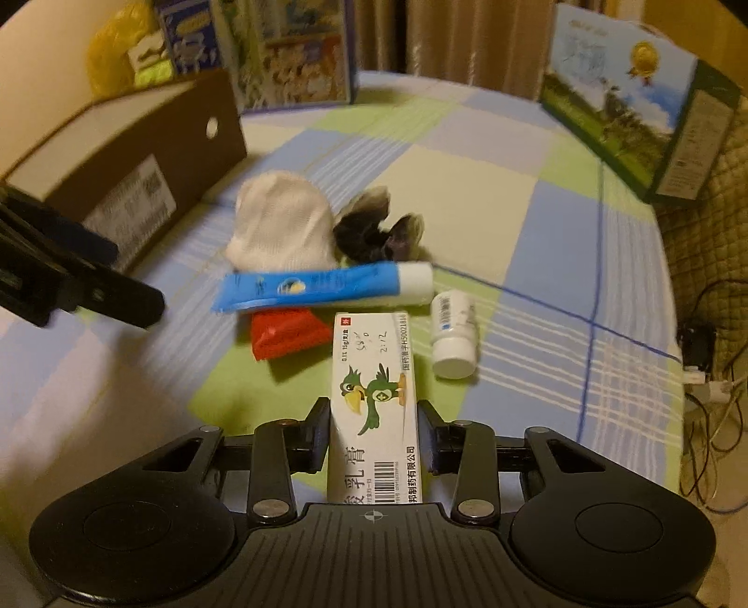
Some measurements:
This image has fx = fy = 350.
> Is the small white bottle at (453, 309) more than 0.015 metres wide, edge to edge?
Yes
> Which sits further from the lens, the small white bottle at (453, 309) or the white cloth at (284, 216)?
The white cloth
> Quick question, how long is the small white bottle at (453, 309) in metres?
0.052 metres
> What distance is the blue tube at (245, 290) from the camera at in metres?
0.217 metres
